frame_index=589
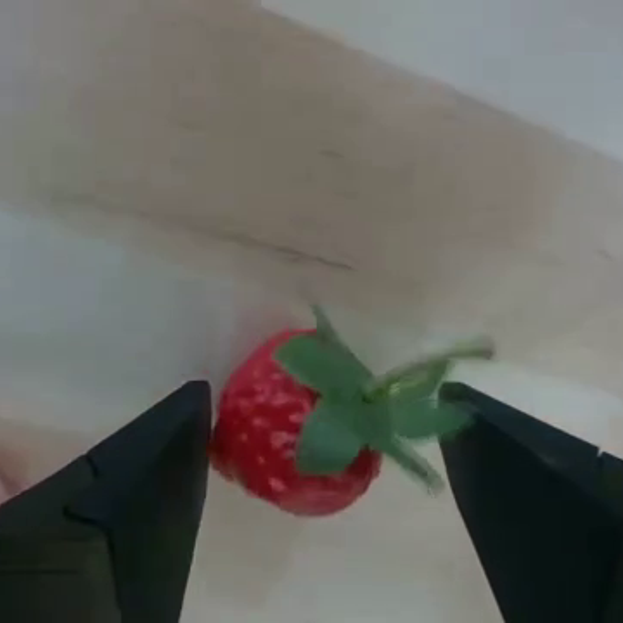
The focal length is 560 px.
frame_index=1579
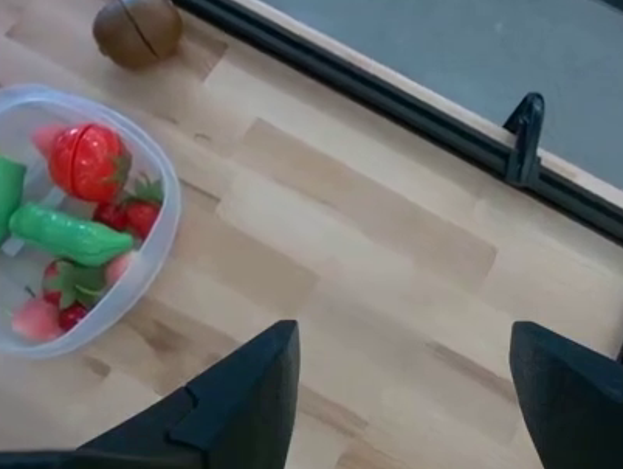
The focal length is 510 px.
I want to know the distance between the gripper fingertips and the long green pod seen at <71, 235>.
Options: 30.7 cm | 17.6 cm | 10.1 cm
30.7 cm

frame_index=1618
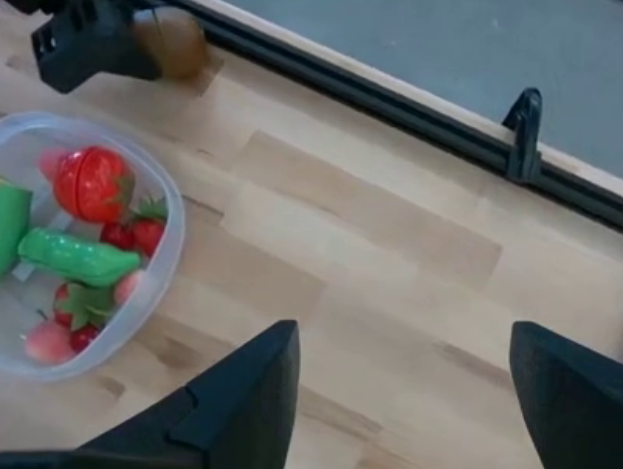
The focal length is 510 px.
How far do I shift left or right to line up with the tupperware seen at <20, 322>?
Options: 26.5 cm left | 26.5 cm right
26.5 cm left

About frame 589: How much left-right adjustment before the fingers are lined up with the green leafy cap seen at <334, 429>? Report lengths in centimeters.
0.3 cm left.

